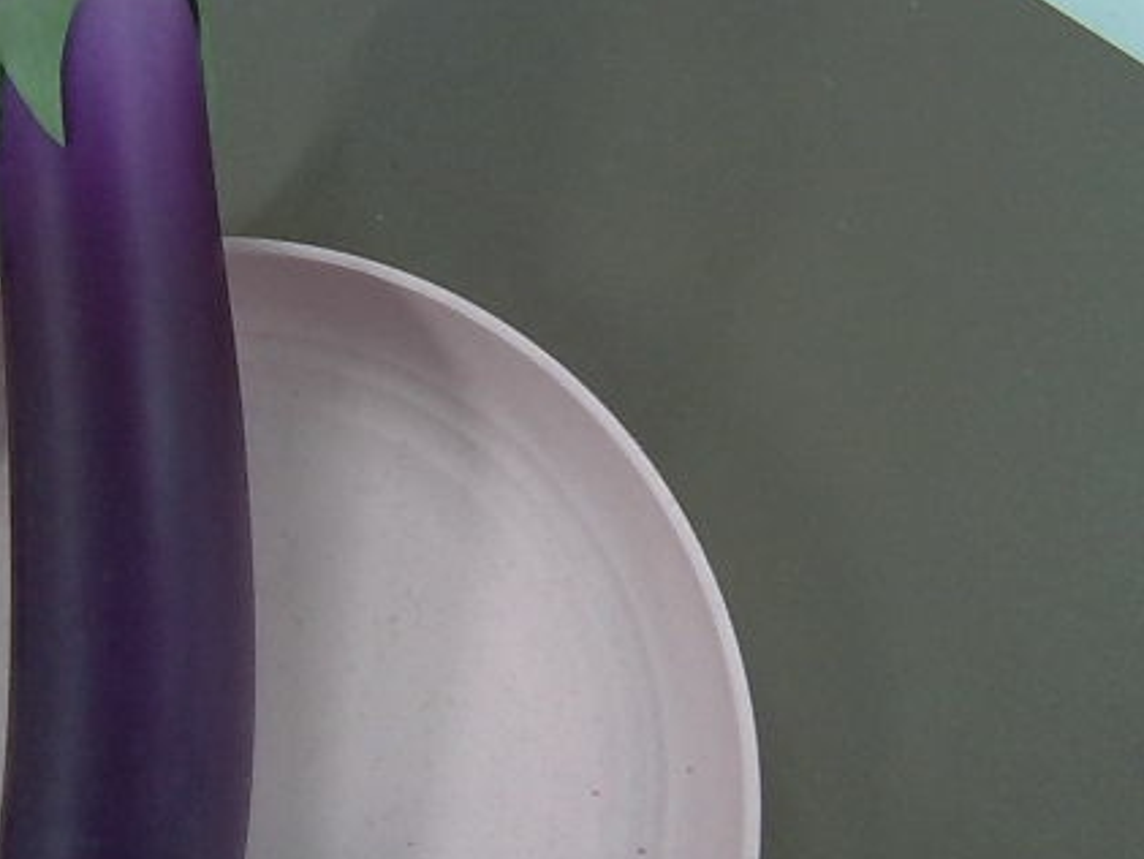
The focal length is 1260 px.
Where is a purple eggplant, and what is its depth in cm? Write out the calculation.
Pixel: (131, 691)
Edge pixels: (7, 365), (235, 366)
Apparent span = sqrt((235 - 7)**2 + (366 - 365)**2) = 228 px
Physical span ~ 3.6 cm
Distance from the camera = focal length * physical span / apparent span = 1260 * 3.6 / 228 = 19.9 cm
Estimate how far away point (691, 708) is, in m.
0.231
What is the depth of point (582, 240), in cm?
26.7
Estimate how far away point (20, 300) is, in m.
0.204
